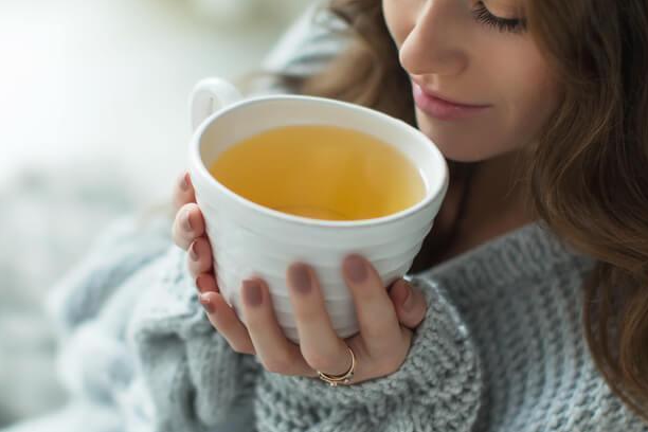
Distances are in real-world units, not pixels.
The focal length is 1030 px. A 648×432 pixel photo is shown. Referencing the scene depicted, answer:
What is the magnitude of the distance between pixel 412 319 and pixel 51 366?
808 mm

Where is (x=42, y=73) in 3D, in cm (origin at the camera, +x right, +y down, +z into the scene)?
(-58, -29, 210)

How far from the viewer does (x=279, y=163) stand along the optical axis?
2.29ft

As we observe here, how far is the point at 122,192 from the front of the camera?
5.53ft

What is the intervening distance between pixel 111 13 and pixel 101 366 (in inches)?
59.6

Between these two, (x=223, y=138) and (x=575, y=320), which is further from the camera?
(x=575, y=320)

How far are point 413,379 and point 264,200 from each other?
166 millimetres

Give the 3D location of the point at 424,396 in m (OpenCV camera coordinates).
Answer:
(0.07, 0.13, 0.74)

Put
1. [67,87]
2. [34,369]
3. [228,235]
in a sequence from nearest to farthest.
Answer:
1. [228,235]
2. [34,369]
3. [67,87]

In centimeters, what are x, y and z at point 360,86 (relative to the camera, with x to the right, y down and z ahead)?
(3, -12, 95)

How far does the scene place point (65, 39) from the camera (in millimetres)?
2217

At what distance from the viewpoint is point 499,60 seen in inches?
27.6

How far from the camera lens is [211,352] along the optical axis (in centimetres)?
81

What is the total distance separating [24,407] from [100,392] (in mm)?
374

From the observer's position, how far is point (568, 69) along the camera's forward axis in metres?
0.67

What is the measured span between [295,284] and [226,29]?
5.78 ft

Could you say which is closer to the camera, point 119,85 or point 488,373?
point 488,373

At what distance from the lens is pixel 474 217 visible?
3.05ft

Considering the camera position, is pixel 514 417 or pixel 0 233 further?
pixel 0 233

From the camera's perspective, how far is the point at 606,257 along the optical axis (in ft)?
2.41

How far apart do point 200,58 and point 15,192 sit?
678mm

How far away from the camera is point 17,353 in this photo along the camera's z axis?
4.46ft

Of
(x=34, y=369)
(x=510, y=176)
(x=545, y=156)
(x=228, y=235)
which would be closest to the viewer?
(x=228, y=235)
